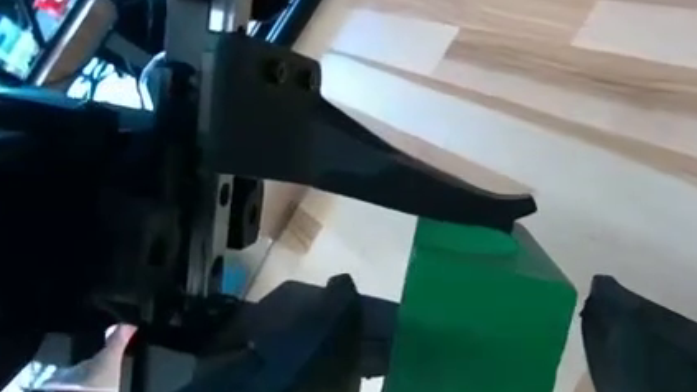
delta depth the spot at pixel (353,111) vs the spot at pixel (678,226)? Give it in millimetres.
224 millimeters
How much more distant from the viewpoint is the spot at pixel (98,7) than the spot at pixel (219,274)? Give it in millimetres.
1466 millimeters
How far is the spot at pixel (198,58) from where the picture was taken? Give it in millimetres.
135 millimeters
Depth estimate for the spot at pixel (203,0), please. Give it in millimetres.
133 millimeters
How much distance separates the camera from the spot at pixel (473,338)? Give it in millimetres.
91 millimeters
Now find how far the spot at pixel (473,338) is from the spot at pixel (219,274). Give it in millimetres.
84 millimeters
